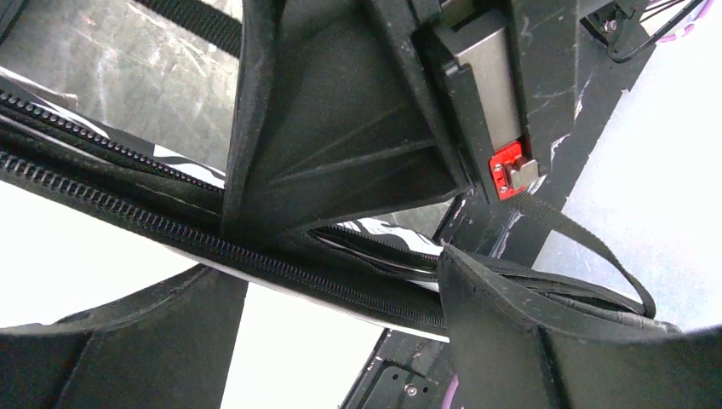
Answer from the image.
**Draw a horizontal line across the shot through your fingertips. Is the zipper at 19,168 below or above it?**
above

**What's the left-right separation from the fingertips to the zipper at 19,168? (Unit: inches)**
left: 2.9 inches

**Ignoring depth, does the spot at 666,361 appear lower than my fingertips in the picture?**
yes

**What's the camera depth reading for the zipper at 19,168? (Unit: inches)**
3.4 inches

